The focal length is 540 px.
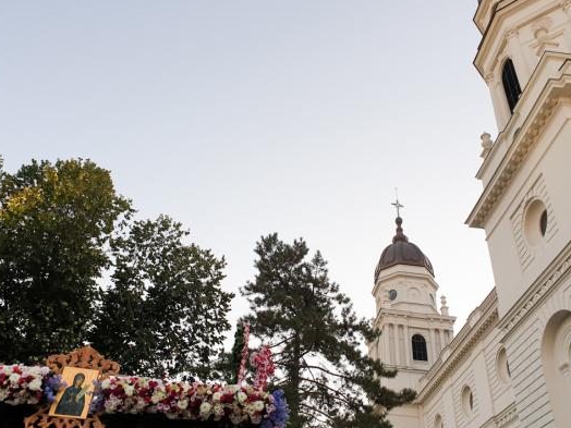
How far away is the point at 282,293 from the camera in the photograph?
22.4m

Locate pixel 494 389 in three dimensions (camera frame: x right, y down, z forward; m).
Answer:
(11.10, 9.33, 28.61)

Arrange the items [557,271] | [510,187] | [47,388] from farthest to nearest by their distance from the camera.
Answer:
1. [510,187]
2. [557,271]
3. [47,388]

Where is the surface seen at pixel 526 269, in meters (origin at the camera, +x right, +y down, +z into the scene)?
(8.91, 2.05, 19.75)

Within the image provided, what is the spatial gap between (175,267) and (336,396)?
810 centimetres

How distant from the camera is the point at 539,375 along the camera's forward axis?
58.2 ft

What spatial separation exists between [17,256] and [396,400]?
49.4ft

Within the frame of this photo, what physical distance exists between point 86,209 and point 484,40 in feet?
66.2

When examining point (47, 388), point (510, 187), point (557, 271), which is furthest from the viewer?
point (510, 187)

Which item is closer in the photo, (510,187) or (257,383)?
(257,383)

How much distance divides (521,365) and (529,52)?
13.5 metres

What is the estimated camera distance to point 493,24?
83.8ft

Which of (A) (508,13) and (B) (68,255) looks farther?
(A) (508,13)

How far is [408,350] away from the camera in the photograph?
46309mm

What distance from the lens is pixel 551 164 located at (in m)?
18.6

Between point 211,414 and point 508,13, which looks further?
point 508,13

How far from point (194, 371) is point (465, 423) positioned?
1934 centimetres

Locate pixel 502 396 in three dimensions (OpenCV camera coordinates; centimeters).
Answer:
(1115, 939, 2759)

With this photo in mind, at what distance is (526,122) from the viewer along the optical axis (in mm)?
19692

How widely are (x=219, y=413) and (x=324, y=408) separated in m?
12.3

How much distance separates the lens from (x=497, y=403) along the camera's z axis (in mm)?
28121

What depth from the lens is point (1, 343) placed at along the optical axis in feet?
60.0

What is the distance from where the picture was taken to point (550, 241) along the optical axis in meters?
18.2
